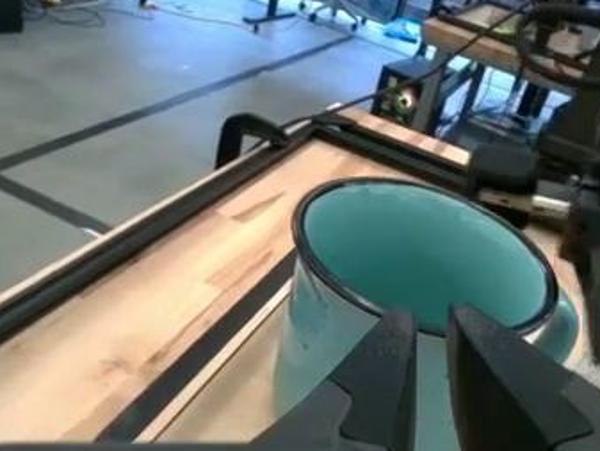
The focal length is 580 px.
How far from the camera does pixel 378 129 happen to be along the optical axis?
0.997 metres

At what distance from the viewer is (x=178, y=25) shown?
427.7cm

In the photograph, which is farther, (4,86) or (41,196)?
(4,86)

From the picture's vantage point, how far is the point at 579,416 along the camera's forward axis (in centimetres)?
6.0

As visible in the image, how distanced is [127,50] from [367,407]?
386.9 cm

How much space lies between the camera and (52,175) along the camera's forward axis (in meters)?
2.307

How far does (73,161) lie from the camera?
7.971 feet

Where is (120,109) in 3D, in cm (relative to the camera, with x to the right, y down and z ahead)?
(-85.5, -55.8, 291.7)

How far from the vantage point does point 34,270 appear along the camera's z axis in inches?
72.23

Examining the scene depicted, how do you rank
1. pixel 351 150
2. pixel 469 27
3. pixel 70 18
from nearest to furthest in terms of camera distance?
pixel 351 150 < pixel 469 27 < pixel 70 18

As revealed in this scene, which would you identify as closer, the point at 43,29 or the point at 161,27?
the point at 43,29

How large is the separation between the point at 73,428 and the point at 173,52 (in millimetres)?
3633

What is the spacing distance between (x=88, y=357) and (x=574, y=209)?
0.373m

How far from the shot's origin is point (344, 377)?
0.075 m

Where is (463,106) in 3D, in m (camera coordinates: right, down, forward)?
(0.915, -0.665, 3.133)

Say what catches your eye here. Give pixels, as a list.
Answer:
- teal mug (412, 287)

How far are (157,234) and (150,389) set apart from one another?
0.202 meters

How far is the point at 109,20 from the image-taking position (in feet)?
13.277
